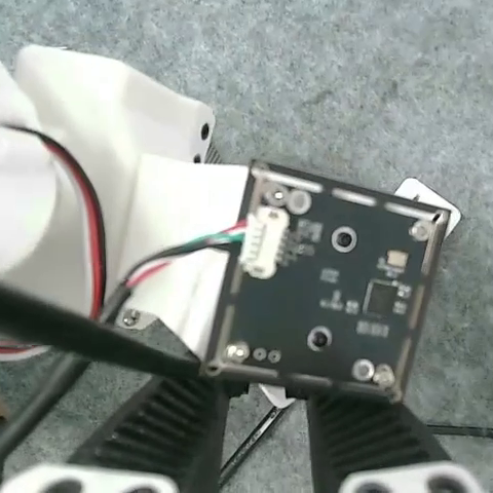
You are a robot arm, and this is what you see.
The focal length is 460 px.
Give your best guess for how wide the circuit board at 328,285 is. ~4.1 cm.
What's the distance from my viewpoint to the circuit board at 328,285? ~9.5 cm.
